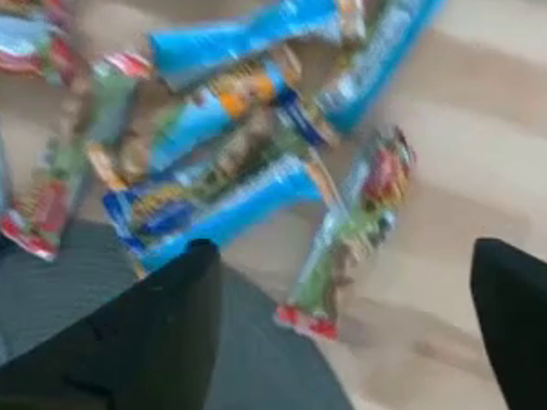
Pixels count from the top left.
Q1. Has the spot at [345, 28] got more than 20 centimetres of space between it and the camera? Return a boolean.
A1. true

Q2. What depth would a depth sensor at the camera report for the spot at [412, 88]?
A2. 34.3 centimetres

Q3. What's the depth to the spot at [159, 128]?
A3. 33.9 centimetres

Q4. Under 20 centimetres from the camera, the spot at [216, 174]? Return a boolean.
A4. false

